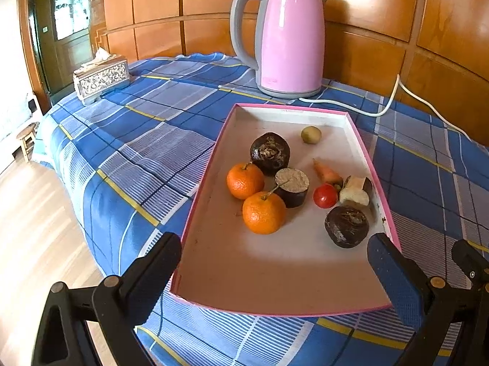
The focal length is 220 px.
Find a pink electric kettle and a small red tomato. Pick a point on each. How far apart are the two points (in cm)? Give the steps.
Pink electric kettle: pixel (290, 38), depth ≈ 36.4 cm
Small red tomato: pixel (325, 196), depth ≈ 22.3 cm
Offset across the image ≈ 27.0 cm
Depth offset = 36.4 - 22.3 = 14.1 cm
Total distance = sqrt(offset across the image^2 + depth offset^2) = sqrt(27.0^2 + 14.1^2) = 30.5 cm
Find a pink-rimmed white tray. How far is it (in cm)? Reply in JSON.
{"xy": [239, 263], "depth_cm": 18.4}
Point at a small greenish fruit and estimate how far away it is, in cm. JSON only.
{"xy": [311, 134], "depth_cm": 31.4}
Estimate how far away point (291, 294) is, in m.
0.17
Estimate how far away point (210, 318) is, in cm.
15.9
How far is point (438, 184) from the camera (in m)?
0.29
